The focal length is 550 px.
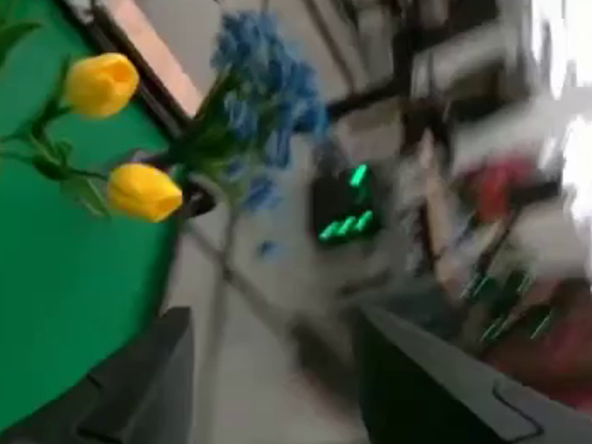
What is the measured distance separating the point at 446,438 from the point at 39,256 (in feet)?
1.970

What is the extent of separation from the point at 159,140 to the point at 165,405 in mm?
865

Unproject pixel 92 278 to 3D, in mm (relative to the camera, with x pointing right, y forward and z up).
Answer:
(-256, 664, -70)

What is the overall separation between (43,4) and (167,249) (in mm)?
385

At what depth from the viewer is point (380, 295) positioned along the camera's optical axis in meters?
3.904

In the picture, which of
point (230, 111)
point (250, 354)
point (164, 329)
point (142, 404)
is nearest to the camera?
point (142, 404)

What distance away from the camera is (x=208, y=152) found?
59.2cm

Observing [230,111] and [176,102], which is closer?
[230,111]

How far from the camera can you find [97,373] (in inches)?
2.83

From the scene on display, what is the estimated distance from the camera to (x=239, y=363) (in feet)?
8.512

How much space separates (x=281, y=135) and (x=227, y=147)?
0.058 m

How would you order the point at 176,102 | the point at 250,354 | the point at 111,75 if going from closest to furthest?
the point at 111,75 < the point at 176,102 < the point at 250,354

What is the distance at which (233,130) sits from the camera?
555 mm

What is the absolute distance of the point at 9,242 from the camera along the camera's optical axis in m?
0.556

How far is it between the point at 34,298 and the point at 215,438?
1.867 metres

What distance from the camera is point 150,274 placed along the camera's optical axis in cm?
77.6

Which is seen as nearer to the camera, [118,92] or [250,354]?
[118,92]

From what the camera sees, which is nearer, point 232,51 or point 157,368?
point 157,368

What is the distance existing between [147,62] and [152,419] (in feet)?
3.008

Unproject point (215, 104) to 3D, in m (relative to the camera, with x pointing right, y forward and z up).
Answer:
(-0.088, 0.584, 0.125)

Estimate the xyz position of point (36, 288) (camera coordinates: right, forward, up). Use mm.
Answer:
(-287, 575, -73)

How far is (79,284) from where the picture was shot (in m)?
0.638

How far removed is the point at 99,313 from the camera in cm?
65.7
